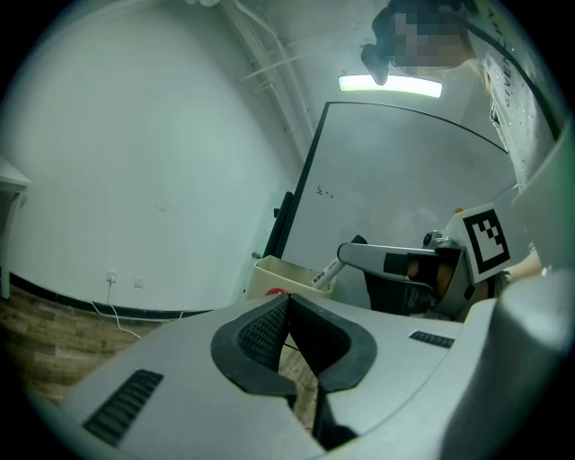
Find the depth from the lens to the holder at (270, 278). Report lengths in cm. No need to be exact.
19
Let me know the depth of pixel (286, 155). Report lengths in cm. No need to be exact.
243
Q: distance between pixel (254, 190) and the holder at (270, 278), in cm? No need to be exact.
192
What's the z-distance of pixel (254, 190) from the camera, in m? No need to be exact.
1.93
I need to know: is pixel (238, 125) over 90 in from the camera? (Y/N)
N
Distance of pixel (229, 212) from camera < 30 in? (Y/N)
N
